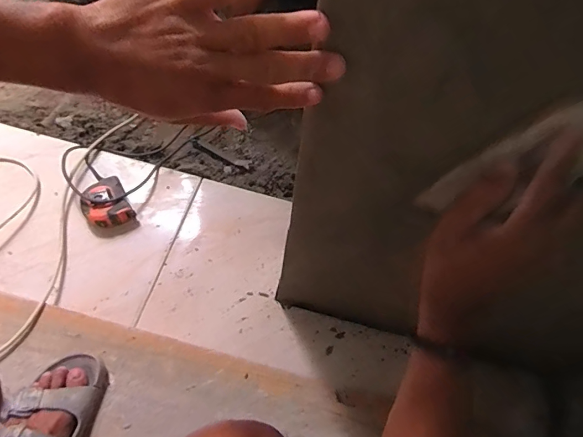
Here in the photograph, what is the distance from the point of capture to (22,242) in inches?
29.71

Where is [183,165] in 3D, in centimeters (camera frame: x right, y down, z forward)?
(-23.4, -11.5, 87.7)

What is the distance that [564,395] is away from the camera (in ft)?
2.157

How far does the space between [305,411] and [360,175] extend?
0.432 meters

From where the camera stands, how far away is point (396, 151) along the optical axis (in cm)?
32.9

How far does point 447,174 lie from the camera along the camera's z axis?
329 mm

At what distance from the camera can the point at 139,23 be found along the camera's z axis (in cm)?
24.8

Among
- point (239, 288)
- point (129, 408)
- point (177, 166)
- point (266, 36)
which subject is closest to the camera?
point (266, 36)

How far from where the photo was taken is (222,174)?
88.0 centimetres

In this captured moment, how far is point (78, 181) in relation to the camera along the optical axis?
0.809 m

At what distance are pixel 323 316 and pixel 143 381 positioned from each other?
0.317 m

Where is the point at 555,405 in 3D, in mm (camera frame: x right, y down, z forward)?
(438, 310, 661)

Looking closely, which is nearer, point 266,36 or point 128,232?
point 266,36

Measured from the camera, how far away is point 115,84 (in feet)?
0.879

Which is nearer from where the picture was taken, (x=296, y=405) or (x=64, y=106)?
(x=296, y=405)

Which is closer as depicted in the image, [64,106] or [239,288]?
[239,288]

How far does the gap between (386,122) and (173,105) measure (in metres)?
0.155

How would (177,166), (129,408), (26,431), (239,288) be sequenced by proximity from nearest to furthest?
1. (26,431)
2. (129,408)
3. (239,288)
4. (177,166)

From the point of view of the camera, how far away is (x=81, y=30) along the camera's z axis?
0.797 feet

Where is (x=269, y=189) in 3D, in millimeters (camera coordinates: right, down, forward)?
(-47, -64, 879)

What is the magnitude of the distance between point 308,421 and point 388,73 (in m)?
0.546

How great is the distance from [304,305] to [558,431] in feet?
1.482

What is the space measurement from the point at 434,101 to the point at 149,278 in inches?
24.07
